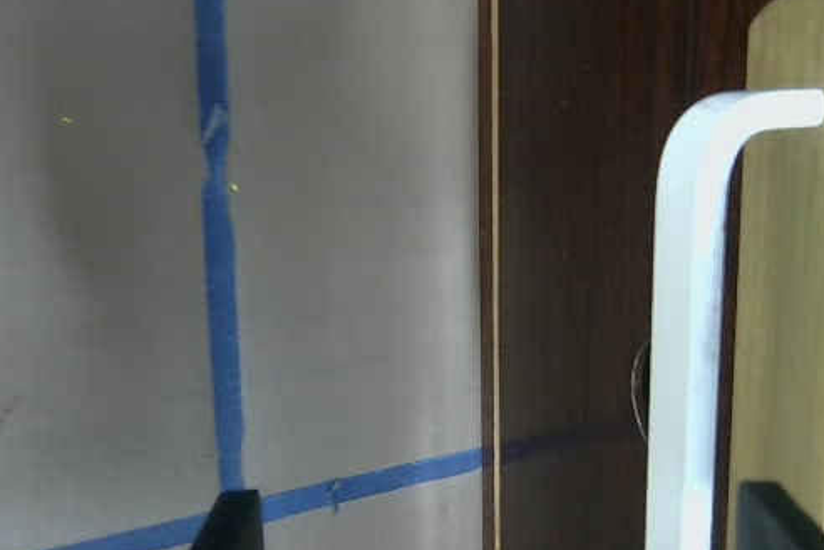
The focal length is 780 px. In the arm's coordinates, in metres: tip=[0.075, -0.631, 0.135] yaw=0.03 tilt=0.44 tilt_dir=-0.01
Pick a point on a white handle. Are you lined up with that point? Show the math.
White handle: pixel (705, 141)
Spot straight below the gripper: (310, 340)
Offset right in the picture ~ 0.044 m
Offset up in the picture ~ 0.073 m
Picture right, in the arm's axes = (cos(yaw), sin(yaw)) = (cos(0.03), sin(0.03)) = (1.000, 0.030)
Picture up, in the arm's axes = (-sin(yaw), cos(yaw)) = (-0.030, 1.000)
Move = offset right * picture right + offset up * picture up = 0.044 * (1.000, 0.030) + 0.073 * (-0.030, 1.000) = (0.042, 0.074) m
New position = tip + move = (0.075, -0.631) + (0.042, 0.074) = (0.117, -0.557) m
Distance to move = sqrt(0.042**2 + 0.074**2) = 0.085 m
Lined up (within 0.02 m)? 0.085 >= 0.02, so no
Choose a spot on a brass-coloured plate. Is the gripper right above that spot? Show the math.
Brass-coloured plate: pixel (814, 36)
Spot straight below the gripper: (310, 340)
Offset right in the picture ~ 0.075 m
Offset up in the picture ~ 0.095 m
Picture right, in the arm's axes = (cos(yaw), sin(yaw)) = (cos(0.03), sin(0.03)) = (1.000, 0.030)
Picture up, in the arm's axes = (-sin(yaw), cos(yaw)) = (-0.030, 1.000)
Move = offset right * picture right + offset up * picture up = 0.075 * (1.000, 0.030) + 0.095 * (-0.030, 1.000) = (0.072, 0.097) m
New position = tip + move = (0.075, -0.631) + (0.072, 0.097) = (0.147, -0.534) m
Distance to move = sqrt(0.072**2 + 0.097**2) = 0.121 m
Lined up (within 0.02 m)? 0.121 >= 0.02, so no
